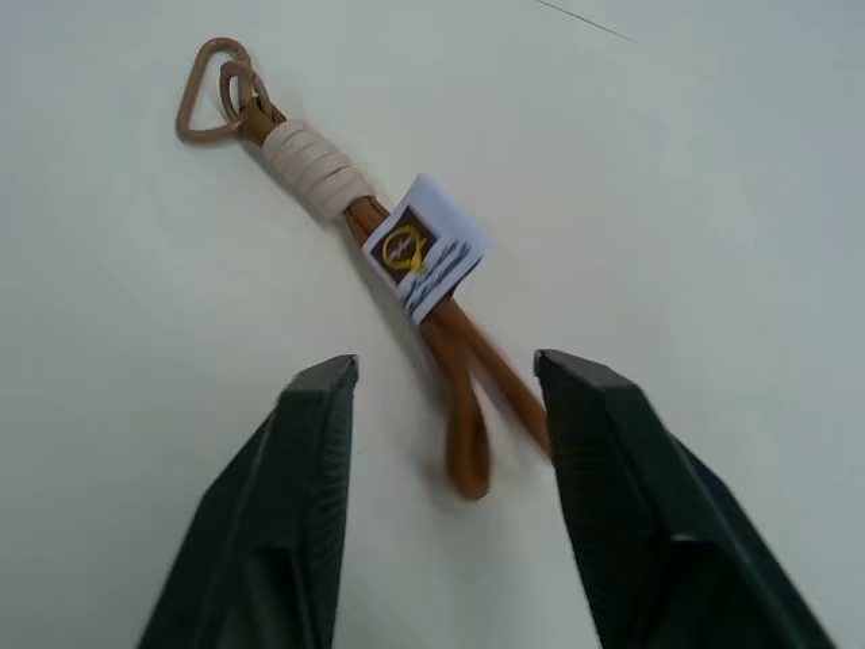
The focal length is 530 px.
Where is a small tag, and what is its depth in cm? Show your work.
Location: (425, 249)
Edge pixels: (387, 280), (460, 208)
Size in the image = sqrt((460 - 387)^2 + (280 - 208)^2) = 103 px
Physical size: about 2.7 cm
Depth = focal length * physical size / size in the image = 530 * 2.7 / 103 = 13.9 cm
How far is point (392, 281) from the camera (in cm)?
14.1
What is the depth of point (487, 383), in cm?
13.9
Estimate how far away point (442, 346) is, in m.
0.136
